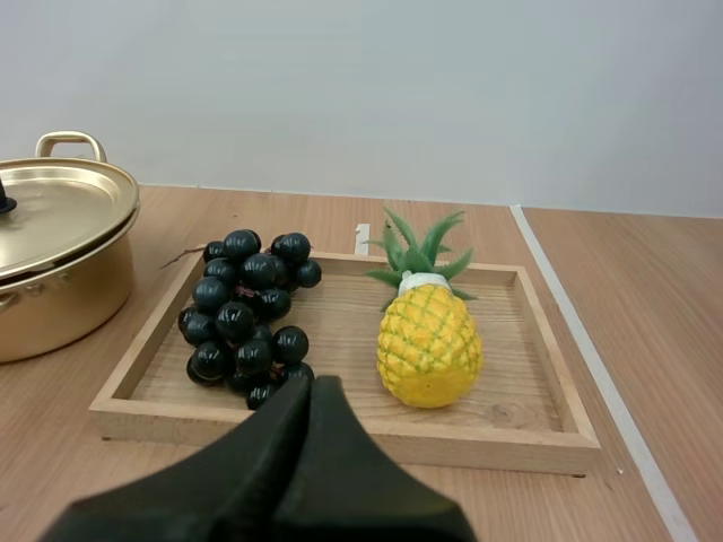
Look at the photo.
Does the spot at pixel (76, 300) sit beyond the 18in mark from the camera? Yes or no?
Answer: no
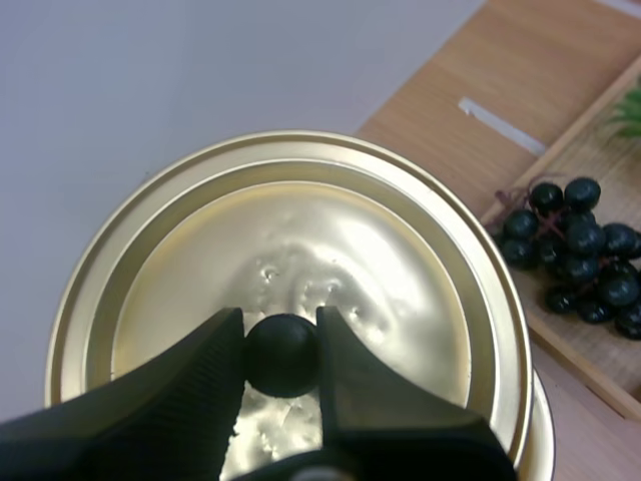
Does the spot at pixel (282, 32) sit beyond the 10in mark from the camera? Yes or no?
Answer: yes
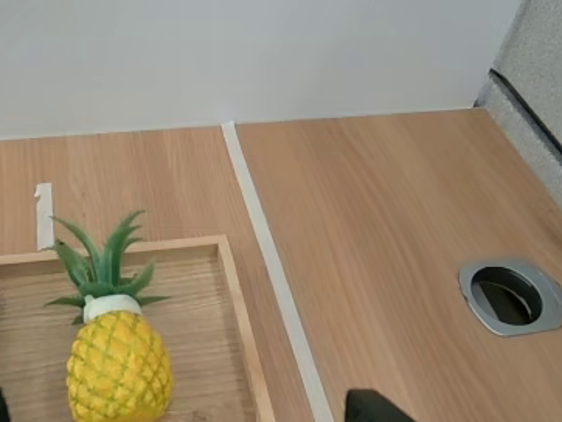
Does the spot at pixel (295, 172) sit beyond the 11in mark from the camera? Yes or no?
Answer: yes
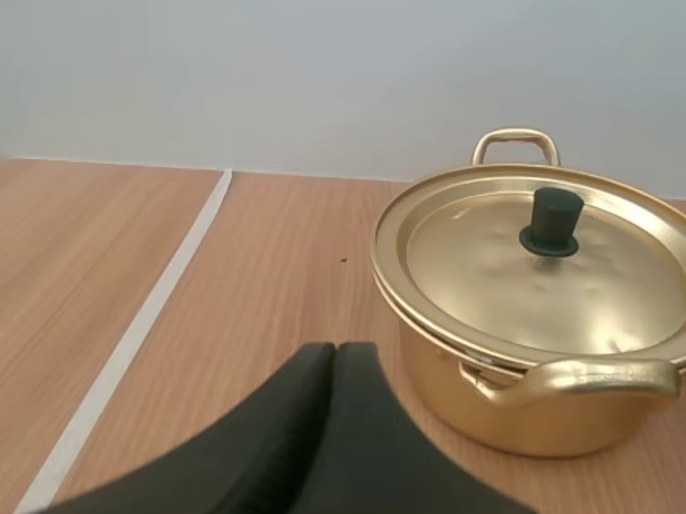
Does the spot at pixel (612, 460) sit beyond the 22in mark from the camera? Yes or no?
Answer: no
